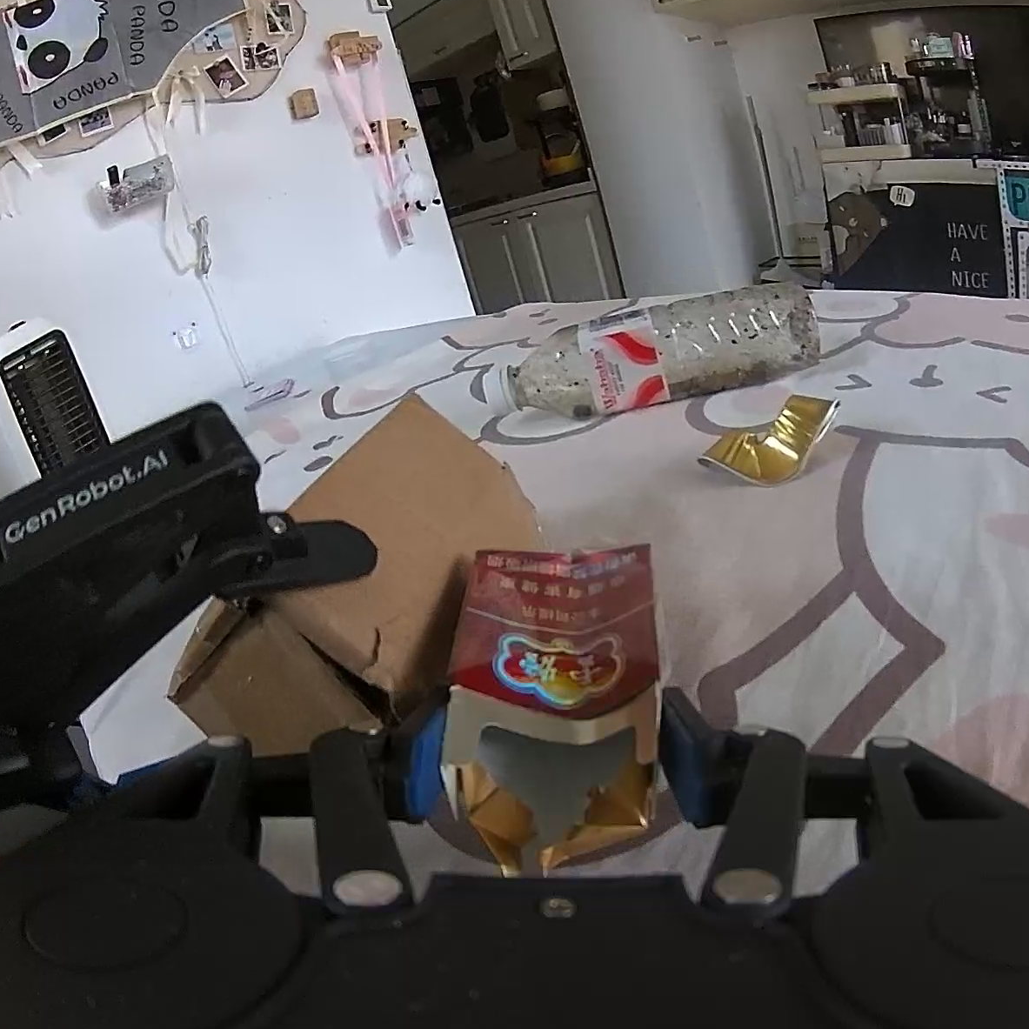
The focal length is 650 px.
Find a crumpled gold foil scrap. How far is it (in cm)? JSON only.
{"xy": [771, 443], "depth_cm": 29.3}
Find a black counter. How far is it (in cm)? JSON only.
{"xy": [966, 234], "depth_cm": 153.6}
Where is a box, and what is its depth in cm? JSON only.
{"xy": [433, 533], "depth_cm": 20.4}
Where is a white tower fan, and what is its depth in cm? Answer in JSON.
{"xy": [40, 390], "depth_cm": 43.5}
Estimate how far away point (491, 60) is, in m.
2.386
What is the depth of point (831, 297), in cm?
56.5
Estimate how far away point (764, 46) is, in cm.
183.3
